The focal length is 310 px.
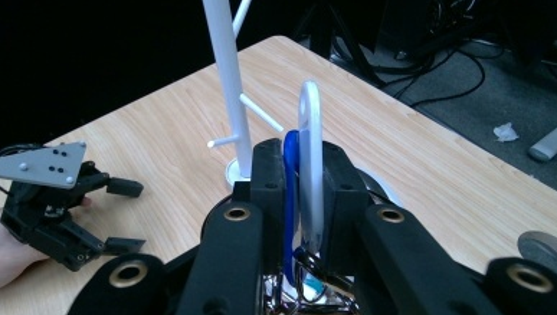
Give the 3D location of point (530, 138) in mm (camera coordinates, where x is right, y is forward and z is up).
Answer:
(1013, 1278, 76)

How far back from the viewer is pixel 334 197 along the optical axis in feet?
0.256

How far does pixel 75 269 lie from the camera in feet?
0.965

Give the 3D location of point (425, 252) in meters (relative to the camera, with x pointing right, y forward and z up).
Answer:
(0.028, 0.061, -0.018)

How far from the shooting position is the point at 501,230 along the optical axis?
1.125 ft

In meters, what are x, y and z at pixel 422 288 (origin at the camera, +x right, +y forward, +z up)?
(0.024, 0.052, -0.022)

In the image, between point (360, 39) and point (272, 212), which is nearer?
point (272, 212)

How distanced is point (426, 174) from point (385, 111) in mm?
122

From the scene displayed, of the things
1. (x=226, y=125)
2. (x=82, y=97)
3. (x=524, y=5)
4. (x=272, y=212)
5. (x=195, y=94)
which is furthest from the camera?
(x=524, y=5)

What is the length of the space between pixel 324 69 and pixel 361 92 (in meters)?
0.086

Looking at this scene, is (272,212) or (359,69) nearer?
(272,212)

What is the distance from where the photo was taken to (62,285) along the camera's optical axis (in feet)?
1.089

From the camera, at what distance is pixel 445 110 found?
1410 millimetres

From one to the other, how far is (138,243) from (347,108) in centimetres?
34.2

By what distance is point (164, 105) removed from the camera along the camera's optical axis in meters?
0.517

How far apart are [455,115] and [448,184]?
117.1 centimetres

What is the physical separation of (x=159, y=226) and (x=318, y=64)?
15.05 inches

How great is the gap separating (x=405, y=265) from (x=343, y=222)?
0.076 ft

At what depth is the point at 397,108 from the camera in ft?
1.561

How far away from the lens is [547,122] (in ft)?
4.334

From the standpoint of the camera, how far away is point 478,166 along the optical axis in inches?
15.71

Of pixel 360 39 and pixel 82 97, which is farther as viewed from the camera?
pixel 360 39

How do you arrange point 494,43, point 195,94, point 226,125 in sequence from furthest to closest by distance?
point 494,43
point 195,94
point 226,125
